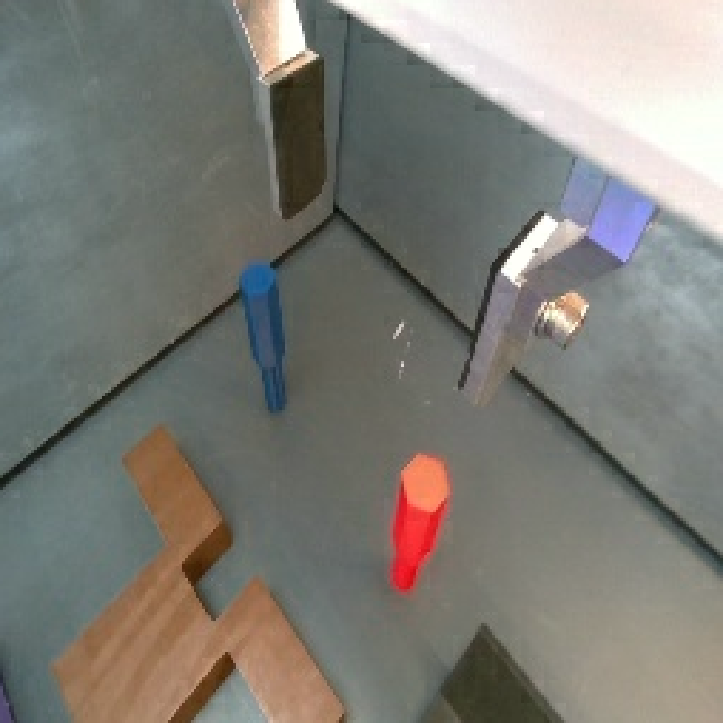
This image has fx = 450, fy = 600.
viewer distance to the blue peg (centimeters): 28.0
farther of the spot at pixel 172,599 and the spot at pixel 146,135: spot at pixel 146,135
